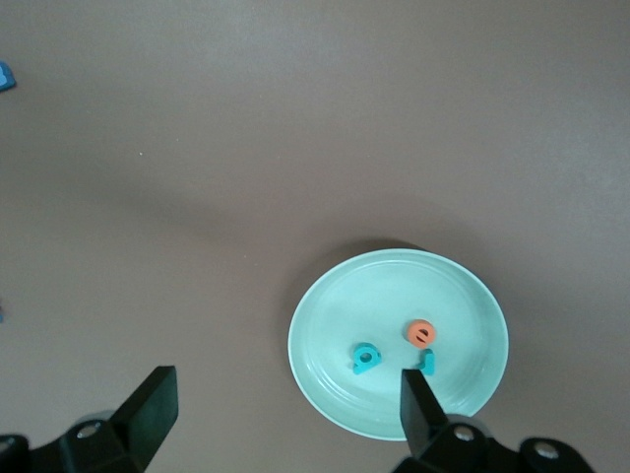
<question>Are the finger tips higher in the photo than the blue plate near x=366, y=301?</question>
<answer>no</answer>
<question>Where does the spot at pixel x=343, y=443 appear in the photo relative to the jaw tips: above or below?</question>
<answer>below</answer>
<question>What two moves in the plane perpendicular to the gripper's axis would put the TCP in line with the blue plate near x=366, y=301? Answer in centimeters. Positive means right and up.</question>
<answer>5.9, -2.2</answer>
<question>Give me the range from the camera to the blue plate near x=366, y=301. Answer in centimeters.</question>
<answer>35.8</answer>
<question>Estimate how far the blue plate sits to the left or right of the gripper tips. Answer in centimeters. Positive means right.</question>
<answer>5.9</answer>
